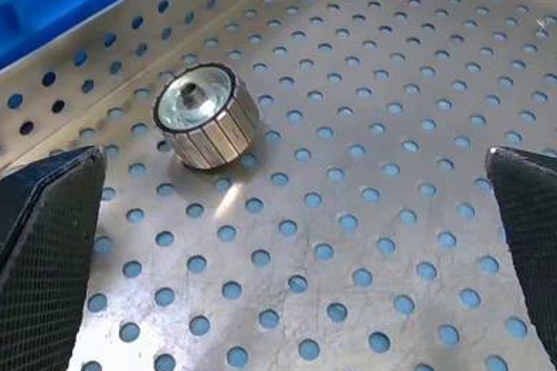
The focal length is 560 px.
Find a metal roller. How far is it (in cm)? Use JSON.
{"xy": [204, 111], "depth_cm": 20.0}
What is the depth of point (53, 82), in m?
0.218
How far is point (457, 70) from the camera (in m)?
0.253
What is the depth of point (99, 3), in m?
0.239
